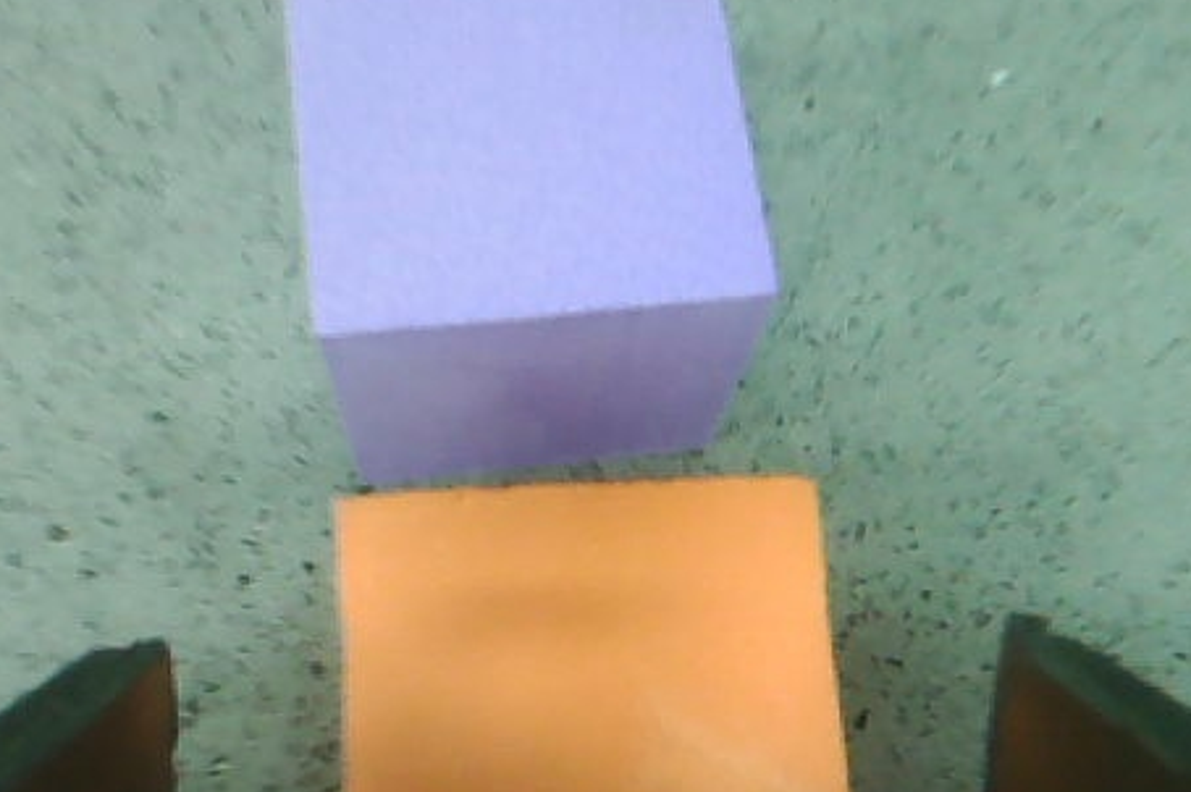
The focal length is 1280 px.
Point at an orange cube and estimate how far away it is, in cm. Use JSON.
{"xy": [591, 759], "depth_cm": 14.6}
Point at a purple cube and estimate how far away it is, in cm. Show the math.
Position in the image: (518, 182)
Edges: (302, 214), (756, 171)
Size in pixels = sqrt((756 - 302)**2 + (214 - 171)**2) = 456 px
Actual size ~ 6.0 cm
Depth = focal length * actual size / size in pixels = 1280 * 6.0 / 456 = 16.8 cm
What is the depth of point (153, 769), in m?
0.101
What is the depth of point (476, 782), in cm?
14.4
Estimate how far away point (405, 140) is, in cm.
17.1
